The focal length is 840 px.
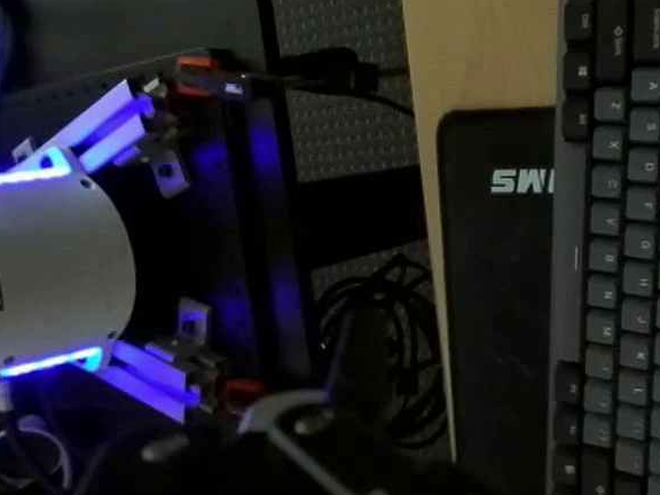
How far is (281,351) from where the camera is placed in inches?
26.60

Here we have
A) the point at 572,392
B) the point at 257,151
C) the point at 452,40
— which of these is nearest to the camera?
the point at 572,392

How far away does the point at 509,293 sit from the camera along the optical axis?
1.584ft

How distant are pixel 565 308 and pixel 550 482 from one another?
104 mm

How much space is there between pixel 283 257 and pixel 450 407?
193 mm

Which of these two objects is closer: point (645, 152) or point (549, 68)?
point (645, 152)

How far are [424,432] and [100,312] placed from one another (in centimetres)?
30.8

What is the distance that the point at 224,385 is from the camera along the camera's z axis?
70.4 centimetres

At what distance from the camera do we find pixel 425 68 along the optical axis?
498 mm

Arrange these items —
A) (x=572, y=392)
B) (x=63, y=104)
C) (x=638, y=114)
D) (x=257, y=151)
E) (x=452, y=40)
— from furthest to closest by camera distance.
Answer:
1. (x=63, y=104)
2. (x=257, y=151)
3. (x=452, y=40)
4. (x=572, y=392)
5. (x=638, y=114)

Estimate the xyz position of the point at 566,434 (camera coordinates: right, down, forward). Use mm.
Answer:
(128, 102, 442)

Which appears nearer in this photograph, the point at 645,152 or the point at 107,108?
the point at 645,152

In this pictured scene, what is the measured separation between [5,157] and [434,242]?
51.0 cm

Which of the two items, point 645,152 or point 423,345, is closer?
point 645,152

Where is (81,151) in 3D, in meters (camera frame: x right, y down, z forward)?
(-0.203, -0.080, 0.747)

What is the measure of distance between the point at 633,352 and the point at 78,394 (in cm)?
59.9

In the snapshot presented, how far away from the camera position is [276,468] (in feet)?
0.373

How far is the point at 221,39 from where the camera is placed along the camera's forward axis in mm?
649

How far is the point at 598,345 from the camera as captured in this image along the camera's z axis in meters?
0.421

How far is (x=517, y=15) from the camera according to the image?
17.73 inches

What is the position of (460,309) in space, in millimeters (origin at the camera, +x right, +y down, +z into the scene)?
(80, 38, 509)

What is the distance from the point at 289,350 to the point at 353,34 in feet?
3.062

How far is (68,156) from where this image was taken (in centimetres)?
74.3
